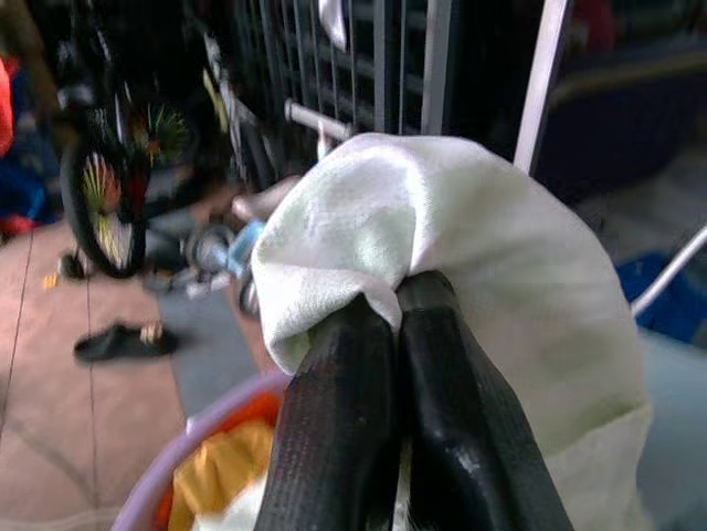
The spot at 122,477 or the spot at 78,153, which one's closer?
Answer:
spot at 122,477
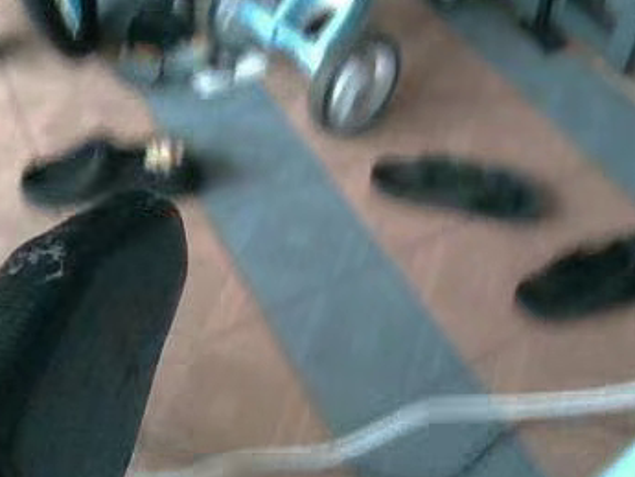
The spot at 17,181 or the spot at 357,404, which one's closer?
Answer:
spot at 357,404
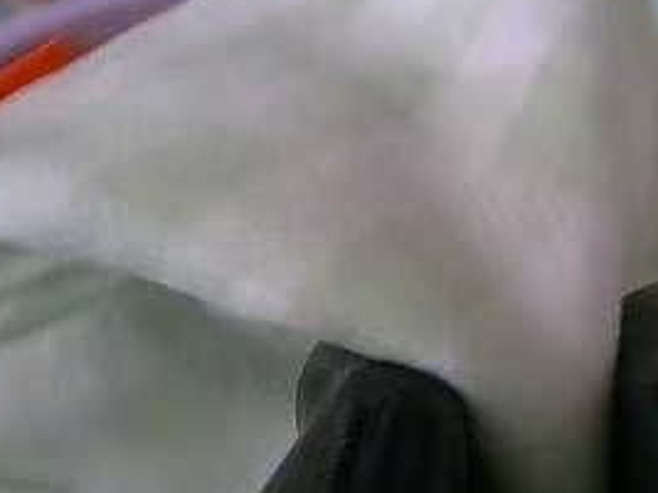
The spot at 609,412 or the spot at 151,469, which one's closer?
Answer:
spot at 609,412
